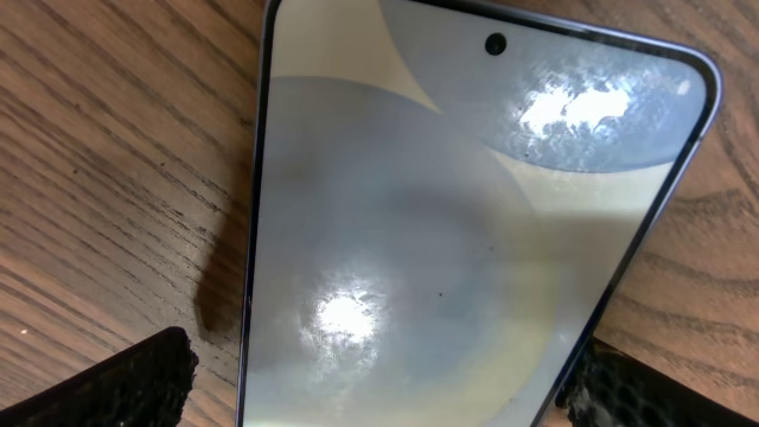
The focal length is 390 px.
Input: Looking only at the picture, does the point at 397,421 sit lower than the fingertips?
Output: Yes.
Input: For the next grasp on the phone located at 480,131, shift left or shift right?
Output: Right.
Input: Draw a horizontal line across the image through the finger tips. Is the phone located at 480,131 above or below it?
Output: Above.
